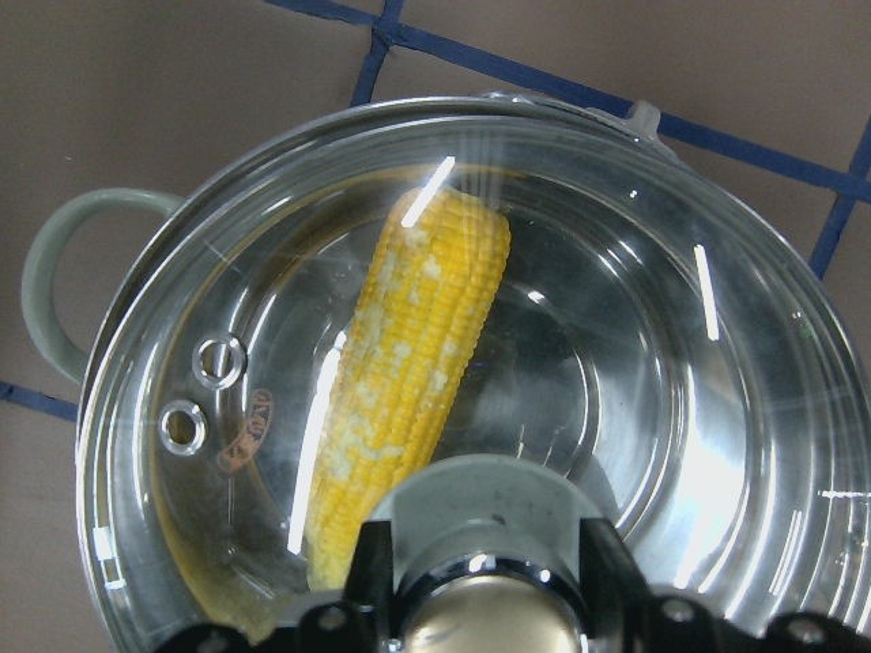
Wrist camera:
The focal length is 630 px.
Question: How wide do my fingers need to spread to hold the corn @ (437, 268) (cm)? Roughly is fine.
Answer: Around 5 cm, I'd say.

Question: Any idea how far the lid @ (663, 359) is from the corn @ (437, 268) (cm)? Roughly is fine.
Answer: Approximately 10 cm.

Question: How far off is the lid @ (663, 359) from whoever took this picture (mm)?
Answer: It's roughly 258 mm from the lens.

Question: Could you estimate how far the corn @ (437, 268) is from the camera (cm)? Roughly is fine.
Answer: Approximately 22 cm.

